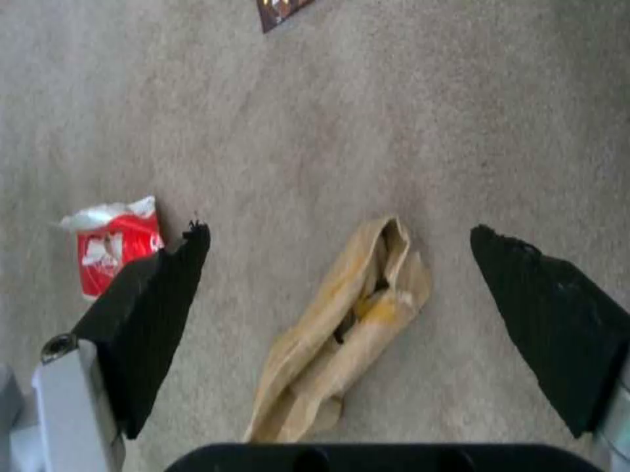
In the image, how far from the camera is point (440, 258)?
0.264m

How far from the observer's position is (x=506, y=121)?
0.253 metres

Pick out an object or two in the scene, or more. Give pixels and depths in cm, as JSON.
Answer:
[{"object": "scrap", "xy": [340, 334], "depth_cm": 24.7}]

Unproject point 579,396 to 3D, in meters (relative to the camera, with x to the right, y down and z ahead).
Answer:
(0.064, 0.029, 0.077)

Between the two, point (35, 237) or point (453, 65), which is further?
point (35, 237)

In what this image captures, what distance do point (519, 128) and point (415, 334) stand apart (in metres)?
0.148

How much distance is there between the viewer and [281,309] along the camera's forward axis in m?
0.308

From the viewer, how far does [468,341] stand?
9.98 inches

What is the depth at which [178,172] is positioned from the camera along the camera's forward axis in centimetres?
36.0

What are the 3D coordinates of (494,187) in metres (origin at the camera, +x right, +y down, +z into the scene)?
(0.142, -0.030, 0.254)

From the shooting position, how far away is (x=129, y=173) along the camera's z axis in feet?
1.265

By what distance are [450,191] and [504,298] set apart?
173mm

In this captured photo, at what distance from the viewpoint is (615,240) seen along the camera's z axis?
0.742 ft

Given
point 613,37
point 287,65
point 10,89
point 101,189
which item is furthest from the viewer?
point 10,89

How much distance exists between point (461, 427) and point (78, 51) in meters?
0.562

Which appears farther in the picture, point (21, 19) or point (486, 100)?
point (21, 19)

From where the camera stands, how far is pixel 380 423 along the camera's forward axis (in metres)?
0.272

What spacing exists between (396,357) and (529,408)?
0.327 feet
